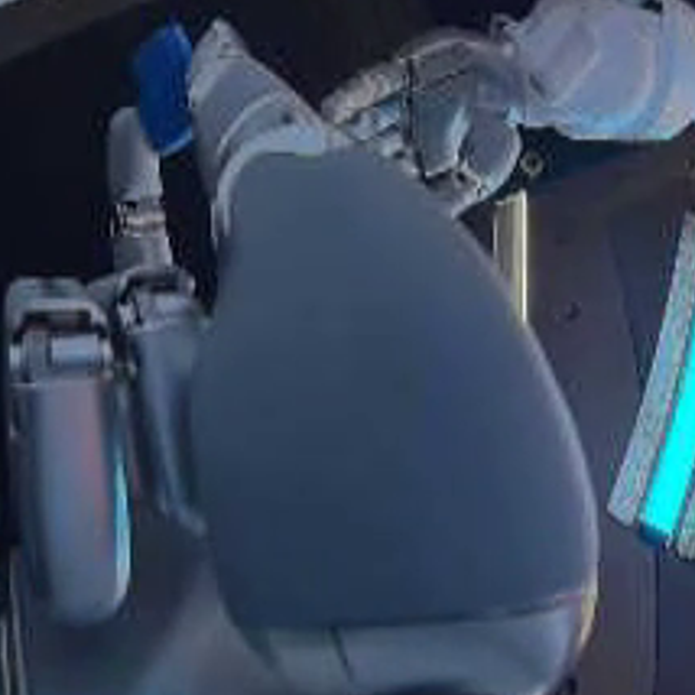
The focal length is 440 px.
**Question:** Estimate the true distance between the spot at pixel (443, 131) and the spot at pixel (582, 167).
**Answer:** 272 cm

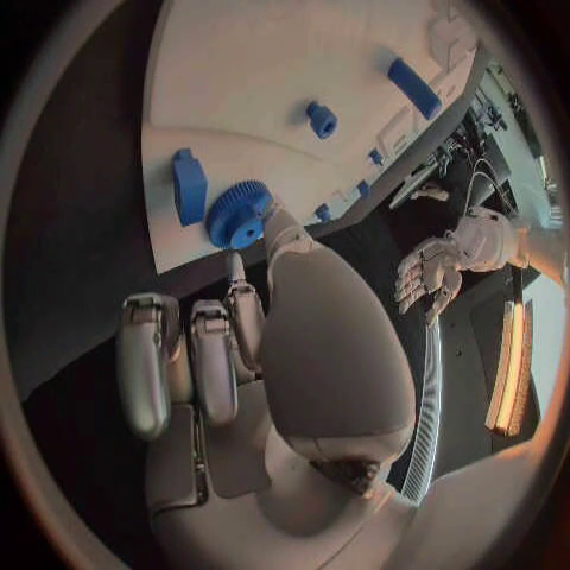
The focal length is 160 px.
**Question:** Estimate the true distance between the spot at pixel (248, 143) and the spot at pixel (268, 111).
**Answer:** 2 cm

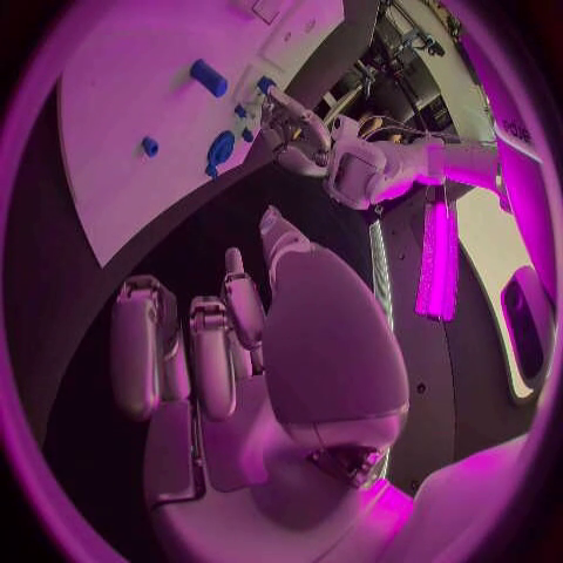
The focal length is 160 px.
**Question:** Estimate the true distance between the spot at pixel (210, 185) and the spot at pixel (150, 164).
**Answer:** 24 cm

